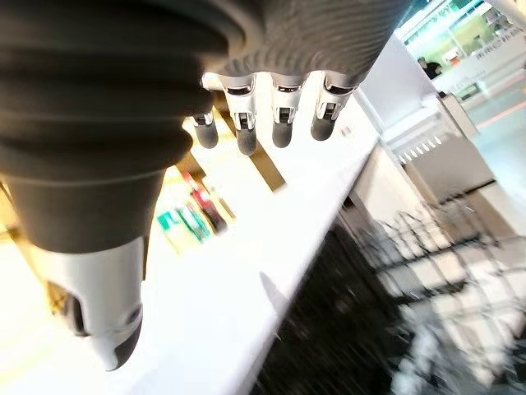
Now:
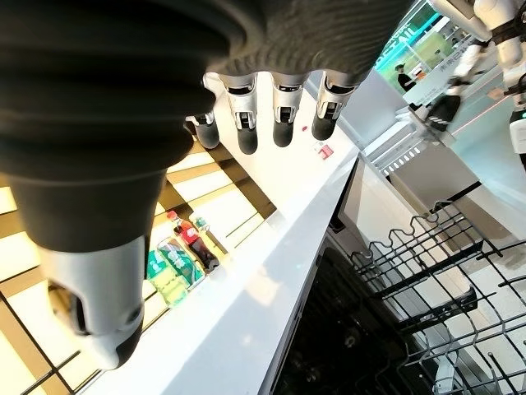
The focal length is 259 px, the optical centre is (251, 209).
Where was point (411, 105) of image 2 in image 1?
[439, 93]
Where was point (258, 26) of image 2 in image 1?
on the gripper
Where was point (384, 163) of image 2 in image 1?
[402, 150]
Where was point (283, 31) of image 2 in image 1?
on the gripper
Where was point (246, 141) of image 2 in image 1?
on the gripper
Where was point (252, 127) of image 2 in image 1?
on the gripper
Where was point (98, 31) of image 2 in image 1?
on the gripper
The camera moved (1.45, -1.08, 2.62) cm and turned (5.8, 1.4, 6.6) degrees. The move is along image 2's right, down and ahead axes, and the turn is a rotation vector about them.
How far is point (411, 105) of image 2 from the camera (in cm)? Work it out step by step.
Match in image 1: (439, 93)
Lens distortion: small
Corrected for the turn = (439, 93) rotated by (-5.8, -1.4, -6.6) degrees = (410, 106)
Disparity in x = 410 - 411 = -1 px, too small to triangulate
Estimated depth ≈ 95.7 cm
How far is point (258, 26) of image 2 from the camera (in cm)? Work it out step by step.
Match in image 1: it moves with the camera, so can't triangulate
Estimated depth ≈ 5.9 cm
